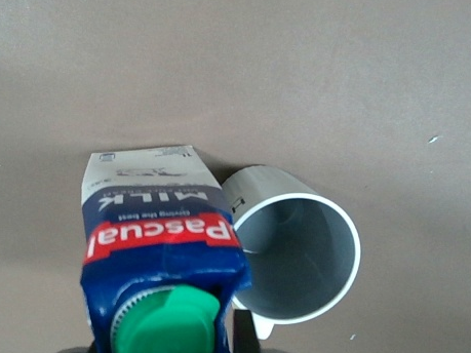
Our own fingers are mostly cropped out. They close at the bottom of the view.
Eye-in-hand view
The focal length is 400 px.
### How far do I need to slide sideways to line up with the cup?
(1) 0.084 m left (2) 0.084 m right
(2)

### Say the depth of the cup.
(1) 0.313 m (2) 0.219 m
(1)

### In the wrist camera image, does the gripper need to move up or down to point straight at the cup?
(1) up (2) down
(1)

